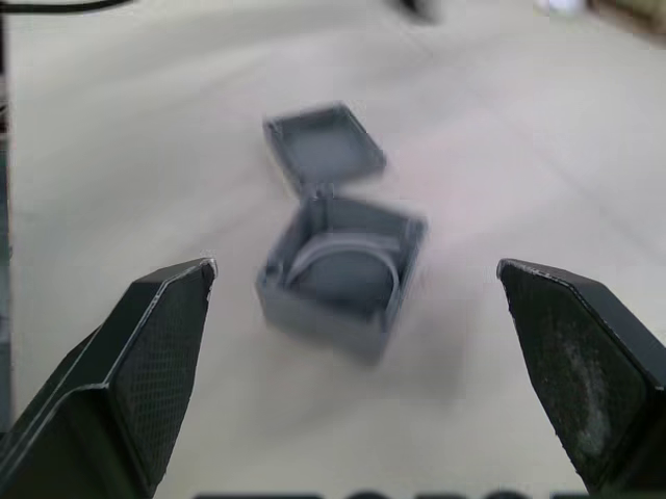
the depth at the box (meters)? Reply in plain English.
The distance from the camera to the box is 0.196 meters.
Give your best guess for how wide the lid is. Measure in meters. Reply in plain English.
The width across the lid works out to 0.071 meters.
